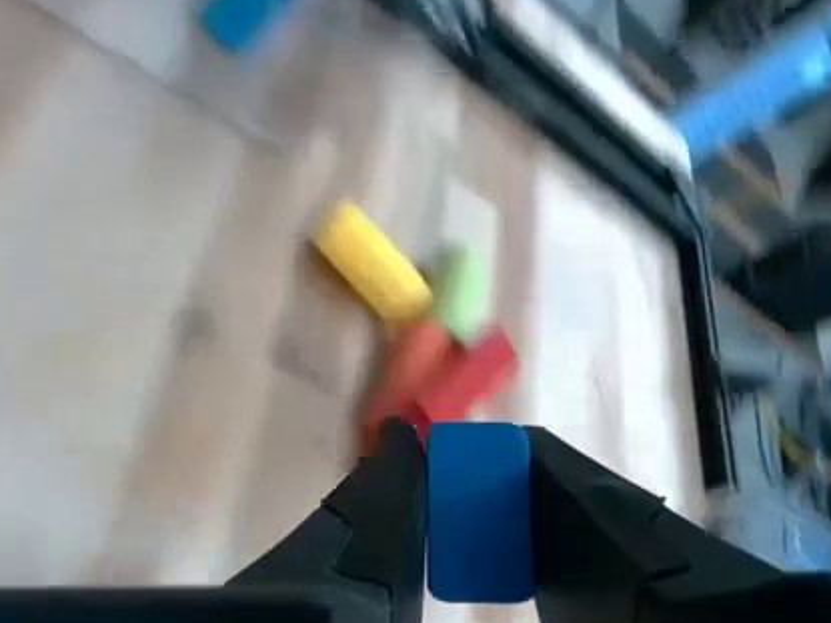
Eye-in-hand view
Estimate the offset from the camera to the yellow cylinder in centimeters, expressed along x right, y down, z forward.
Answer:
[-2.9, -4.9, 32.2]
